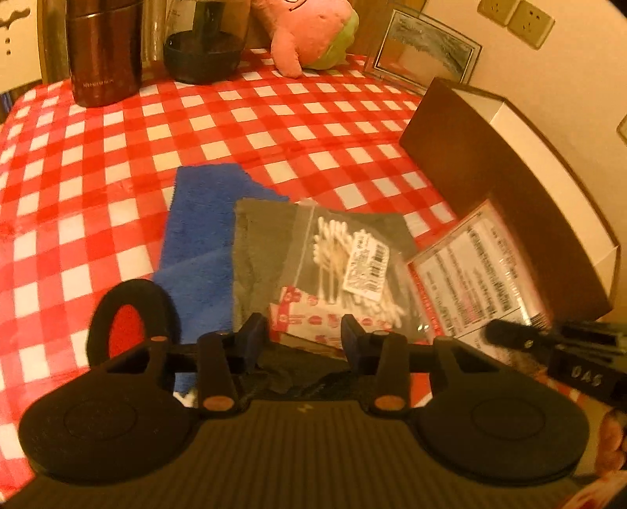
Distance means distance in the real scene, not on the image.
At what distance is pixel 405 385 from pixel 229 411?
4.4 cm

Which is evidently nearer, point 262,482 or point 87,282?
point 262,482

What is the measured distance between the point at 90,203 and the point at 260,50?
1.398ft

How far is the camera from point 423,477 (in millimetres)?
37

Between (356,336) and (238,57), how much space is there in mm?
426

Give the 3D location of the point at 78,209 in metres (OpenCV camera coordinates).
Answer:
(-0.210, -0.037, 0.208)

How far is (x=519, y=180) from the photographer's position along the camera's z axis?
0.787 feet

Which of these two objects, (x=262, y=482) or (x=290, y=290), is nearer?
(x=262, y=482)

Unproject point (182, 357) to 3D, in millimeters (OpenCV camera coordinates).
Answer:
(-40, 35, 84)

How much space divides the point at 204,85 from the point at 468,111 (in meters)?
0.351

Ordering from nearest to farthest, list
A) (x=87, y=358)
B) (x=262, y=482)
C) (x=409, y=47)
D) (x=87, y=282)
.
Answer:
(x=262, y=482) < (x=87, y=358) < (x=87, y=282) < (x=409, y=47)

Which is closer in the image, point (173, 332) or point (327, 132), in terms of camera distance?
point (173, 332)

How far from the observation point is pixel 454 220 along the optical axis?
0.327m

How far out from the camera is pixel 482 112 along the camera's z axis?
1.317ft

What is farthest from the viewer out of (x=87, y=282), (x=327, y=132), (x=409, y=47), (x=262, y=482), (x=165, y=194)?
(x=409, y=47)

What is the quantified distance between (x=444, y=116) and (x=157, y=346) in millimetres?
365

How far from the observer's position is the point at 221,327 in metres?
0.173

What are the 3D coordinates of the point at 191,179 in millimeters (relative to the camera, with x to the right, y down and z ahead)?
(-95, -58, 227)

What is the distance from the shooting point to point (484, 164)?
27.4 centimetres

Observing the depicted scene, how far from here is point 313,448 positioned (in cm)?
4.6

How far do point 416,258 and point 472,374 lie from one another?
0.608 feet

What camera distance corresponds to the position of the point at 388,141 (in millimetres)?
381

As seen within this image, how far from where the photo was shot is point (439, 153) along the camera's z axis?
0.327 meters
